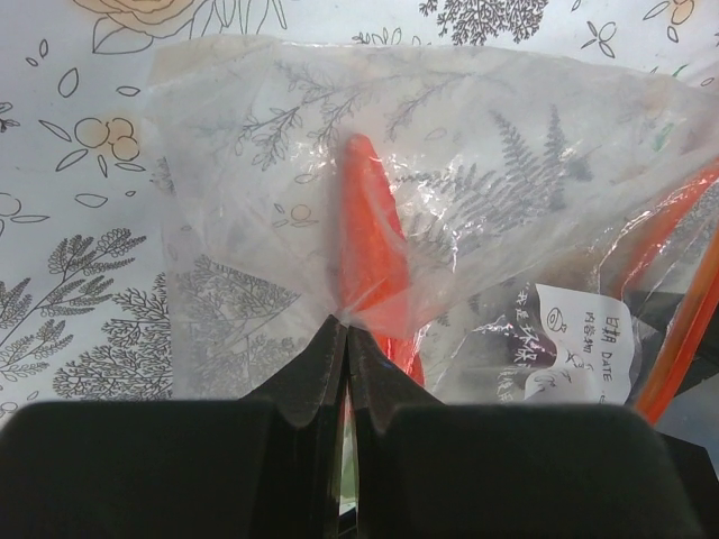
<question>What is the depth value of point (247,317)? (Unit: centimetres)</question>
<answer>19.1 cm.</answer>
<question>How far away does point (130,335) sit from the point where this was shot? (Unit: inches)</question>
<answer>It's 7.0 in away.</answer>
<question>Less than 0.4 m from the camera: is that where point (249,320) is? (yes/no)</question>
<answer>yes</answer>
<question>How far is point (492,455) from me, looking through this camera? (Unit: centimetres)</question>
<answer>About 3.1 cm.</answer>
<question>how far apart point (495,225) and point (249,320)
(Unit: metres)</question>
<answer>That's roughly 0.118 m.</answer>
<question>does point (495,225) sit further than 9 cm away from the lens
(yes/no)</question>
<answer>yes</answer>
